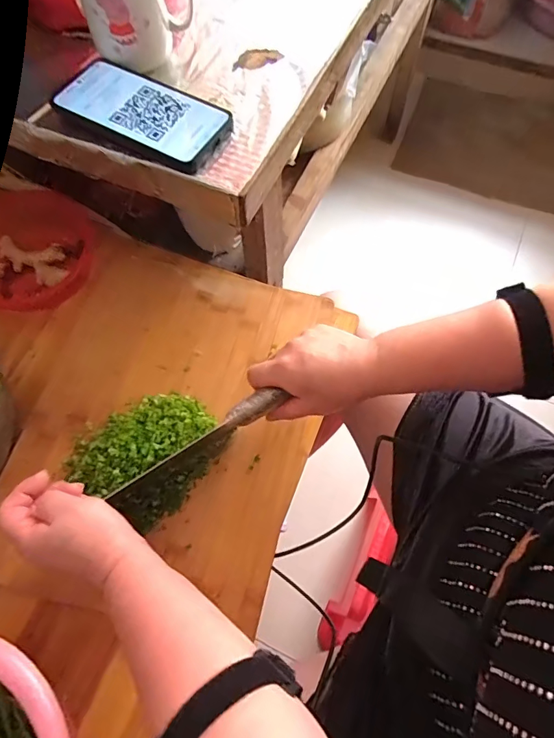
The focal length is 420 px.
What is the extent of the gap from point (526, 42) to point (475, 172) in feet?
1.762

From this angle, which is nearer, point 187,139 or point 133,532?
point 133,532

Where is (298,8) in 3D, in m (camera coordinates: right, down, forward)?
(0.025, -0.432, 0.509)

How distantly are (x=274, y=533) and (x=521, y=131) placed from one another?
5.564 feet

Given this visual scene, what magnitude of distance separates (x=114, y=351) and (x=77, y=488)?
0.564 feet

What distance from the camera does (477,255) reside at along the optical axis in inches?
58.10

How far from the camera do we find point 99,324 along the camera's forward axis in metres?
0.507

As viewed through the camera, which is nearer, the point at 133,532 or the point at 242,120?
the point at 133,532

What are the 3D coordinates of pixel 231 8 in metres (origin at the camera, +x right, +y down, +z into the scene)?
(-0.051, -0.399, 0.470)

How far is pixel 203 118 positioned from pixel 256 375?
242 mm

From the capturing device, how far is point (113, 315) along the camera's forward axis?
20.18 inches

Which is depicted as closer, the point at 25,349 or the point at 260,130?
the point at 260,130

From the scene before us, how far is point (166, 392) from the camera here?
479 millimetres

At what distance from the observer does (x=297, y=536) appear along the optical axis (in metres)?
0.893

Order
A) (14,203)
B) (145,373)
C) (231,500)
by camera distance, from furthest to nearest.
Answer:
1. (14,203)
2. (145,373)
3. (231,500)

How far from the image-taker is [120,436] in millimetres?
440

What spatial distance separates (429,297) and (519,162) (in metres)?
0.579

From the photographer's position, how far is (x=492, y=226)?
4.640 ft

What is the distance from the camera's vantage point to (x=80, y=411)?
0.471 m

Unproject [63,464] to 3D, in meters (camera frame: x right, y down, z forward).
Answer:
(-0.226, 0.100, 0.449)

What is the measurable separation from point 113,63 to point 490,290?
57.69 inches

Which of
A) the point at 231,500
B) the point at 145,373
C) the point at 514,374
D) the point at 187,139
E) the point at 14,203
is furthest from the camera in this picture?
the point at 14,203

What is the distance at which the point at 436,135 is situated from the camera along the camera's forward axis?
1.551 metres
